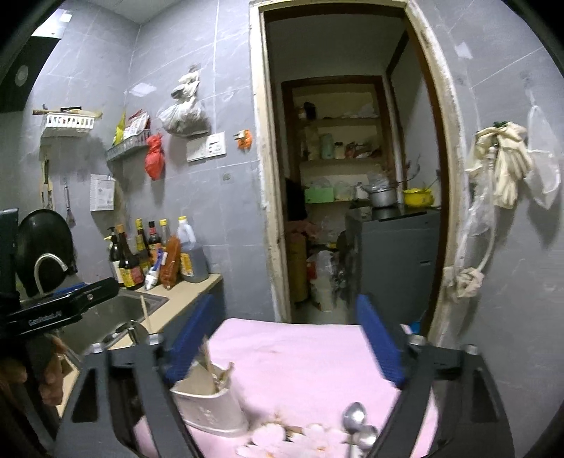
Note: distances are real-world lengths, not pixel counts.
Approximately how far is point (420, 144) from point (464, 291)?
1.066 meters

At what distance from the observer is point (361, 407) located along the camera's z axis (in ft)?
0.800

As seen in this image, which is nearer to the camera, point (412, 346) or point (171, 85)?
point (412, 346)

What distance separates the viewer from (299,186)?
1.837 m

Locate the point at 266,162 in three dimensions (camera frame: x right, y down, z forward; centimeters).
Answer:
(-5.9, -26.0, 71.7)

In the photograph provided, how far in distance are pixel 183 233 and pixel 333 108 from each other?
1792 millimetres

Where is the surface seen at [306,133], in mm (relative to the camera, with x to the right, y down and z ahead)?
(214, -968, 1852)

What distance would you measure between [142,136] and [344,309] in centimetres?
182.9

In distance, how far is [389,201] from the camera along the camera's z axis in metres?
1.251

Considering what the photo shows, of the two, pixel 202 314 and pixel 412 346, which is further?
pixel 202 314

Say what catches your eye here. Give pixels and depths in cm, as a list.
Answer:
- doorway (345, 177): 191.3 cm
- dark cabinet (397, 260): 103.9 cm
- holder (208, 401): 18.8 cm

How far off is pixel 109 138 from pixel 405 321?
193.7 centimetres

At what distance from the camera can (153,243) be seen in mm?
815

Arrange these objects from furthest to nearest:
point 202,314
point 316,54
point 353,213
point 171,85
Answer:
1. point 316,54
2. point 353,213
3. point 171,85
4. point 202,314

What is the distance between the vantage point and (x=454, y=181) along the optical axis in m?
0.590

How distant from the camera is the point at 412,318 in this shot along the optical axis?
110.7 centimetres

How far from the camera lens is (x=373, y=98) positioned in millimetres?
1628

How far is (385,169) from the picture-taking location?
1.717m
